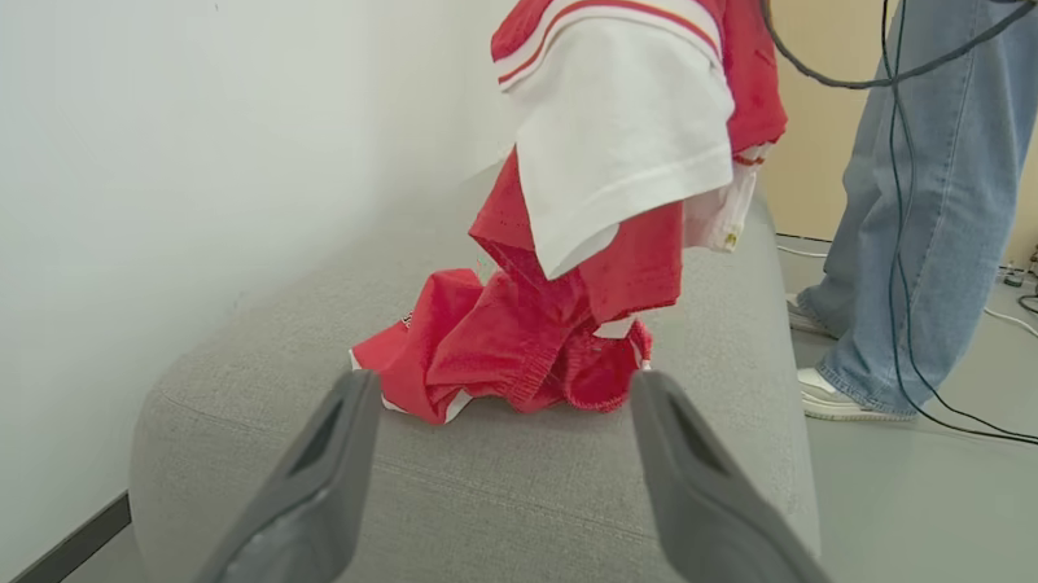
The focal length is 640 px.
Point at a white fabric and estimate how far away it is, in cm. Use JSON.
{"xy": [625, 99], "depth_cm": 27.0}
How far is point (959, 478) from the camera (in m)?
1.010
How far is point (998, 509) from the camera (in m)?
0.951
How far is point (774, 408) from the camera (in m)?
0.538
